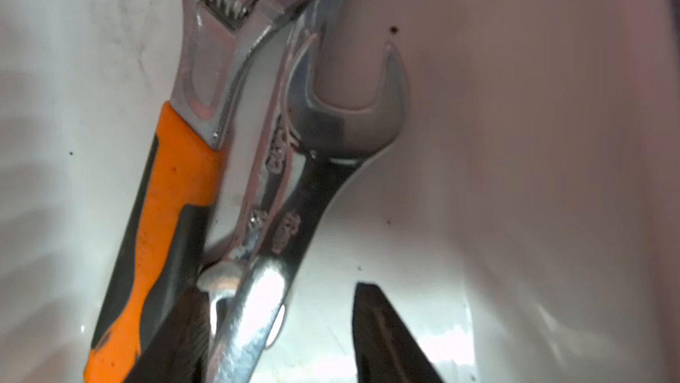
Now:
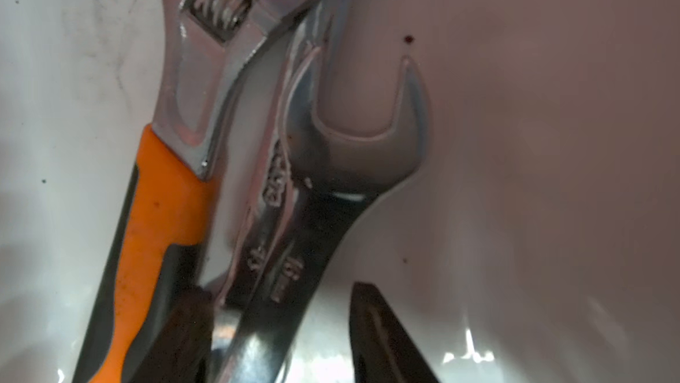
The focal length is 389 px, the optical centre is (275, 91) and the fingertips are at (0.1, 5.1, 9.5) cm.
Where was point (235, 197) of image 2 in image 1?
[242, 164]
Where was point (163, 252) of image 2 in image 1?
[179, 211]
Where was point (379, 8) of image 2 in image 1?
[368, 3]
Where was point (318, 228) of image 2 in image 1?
[314, 189]
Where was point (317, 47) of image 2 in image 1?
[314, 34]
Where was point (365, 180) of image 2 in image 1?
[355, 148]
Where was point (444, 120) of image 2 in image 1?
[422, 97]
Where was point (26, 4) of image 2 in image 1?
out of view
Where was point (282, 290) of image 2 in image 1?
[281, 243]
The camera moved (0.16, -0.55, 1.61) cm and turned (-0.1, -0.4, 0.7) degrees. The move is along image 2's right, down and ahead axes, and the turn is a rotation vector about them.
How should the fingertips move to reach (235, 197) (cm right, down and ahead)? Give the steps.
Match in image 1: (242, 164)
Lens distortion: small
Corrected for the turn = (242, 164) rotated by (0.1, 0.4, -0.7) degrees = (246, 164)
Parallax in y = 164 − 197 = -33 px
Pixels from centre = 164 − 91 = 73 px
Depth = (focal length × move down − pixels from centre × move ahead) ÷ parallax = (389 × (-0.55) − 73 × 1.61) ÷ (-33) = (-213.95 − 117.53) ÷ (-33) = -331.48 ÷ (-33) = 10.0 cm
Right of the camera ≈ -1.0 cm
Down from the camera ≈ 2.6 cm
Offset = (right, down, depth) − fingertips = (-1.0, 2.6, 10.0) − (0.1, 5.1, 9.5) = (-1.1, -2.5, 0.5) cm
Between the fingers? no
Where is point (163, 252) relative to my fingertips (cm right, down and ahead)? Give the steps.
Match in image 1: (179, 211)
Lens distortion: small
Corrected for the turn = (179, 211) rotated by (0.1, 0.4, -0.7) degrees = (183, 211)
Parallax in y = 211 − 252 = -41 px
Pixels from centre = 211 − 91 = 120 px
Depth = (focal length × move down − pixels from centre × move ahead) ÷ parallax = (389 × (-0.55) − 120 × 1.61) ÷ (-41) = (-213.95 − 193.2) ÷ (-41) = -407.15 ÷ (-41) = 9.9 cm
Right of the camera ≈ -2.9 cm
Down from the camera ≈ 3.8 cm
Offset = (right, down, depth) − fingertips = (-2.9, 3.8, 9.9) − (0.1, 5.1, 9.5) = (-3.0, -1.3, 0.4) cm
Between the fingers? maybe
